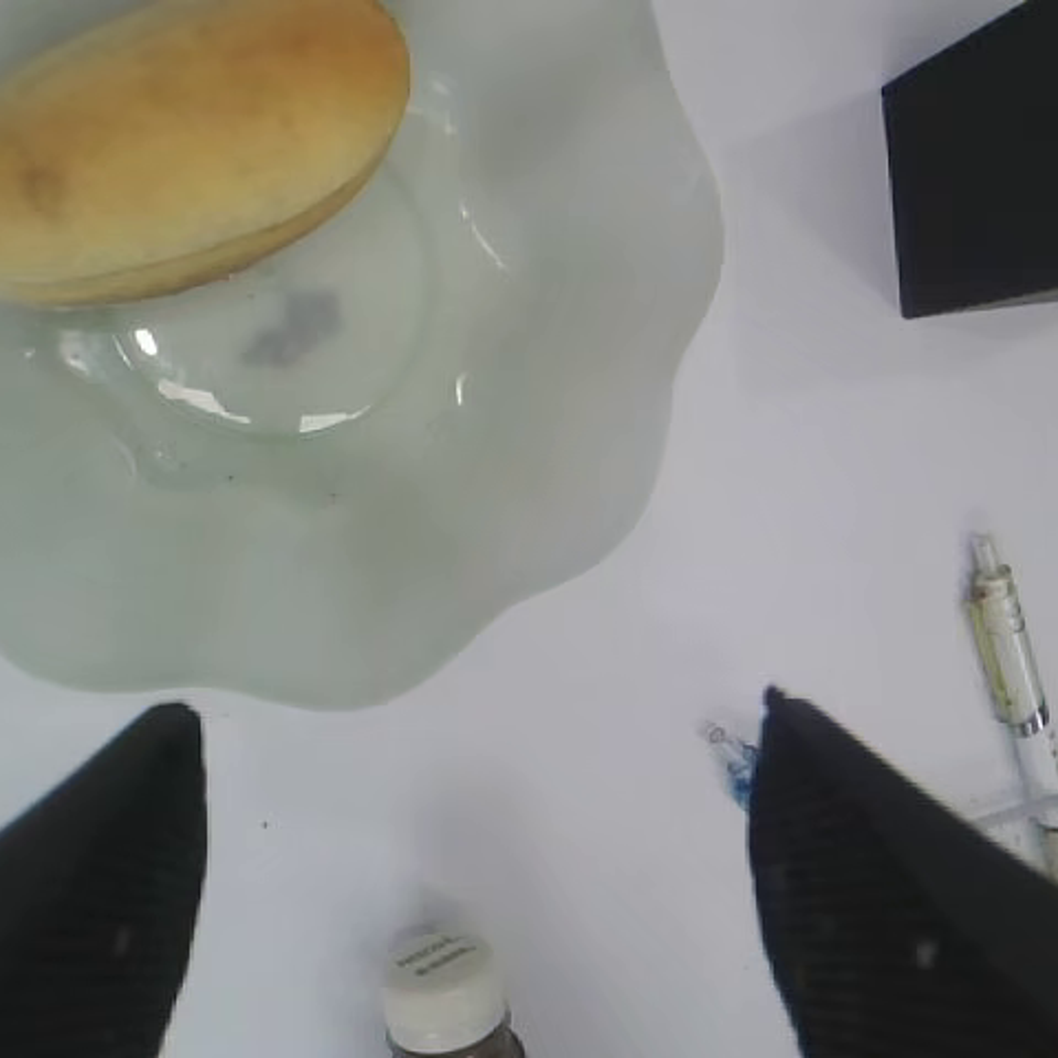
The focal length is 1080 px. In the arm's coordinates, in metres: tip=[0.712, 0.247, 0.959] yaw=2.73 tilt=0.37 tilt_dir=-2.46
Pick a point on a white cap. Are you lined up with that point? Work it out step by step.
White cap: at (446, 1003)
Going straight down, the gripper lands at: (360, 581)
Gap right in the picture: about 0.021 m
Gap up in the picture: about -0.105 m
Picture right, in the arm's axes = (cos(yaw), sin(yaw)) = (cos(2.73), sin(2.73)) = (-0.916, 0.400)
Picture up, in the arm's axes = (-sin(yaw), cos(yaw)) = (-0.400, -0.916)
Move = gap right * picture right + gap up * picture up = 0.021 * (-0.916, 0.400) + (-0.105) * (-0.400, -0.916) = (0.023, 0.105) m
Target = tip + move = (0.712, 0.247) + (0.023, 0.105) = (0.735, 0.352) m
Length of the move = sqrt(0.023^2 + 0.105^2) = 0.107 m
Lined up (within 0.02 m)? 0.107 >= 0.02, so no
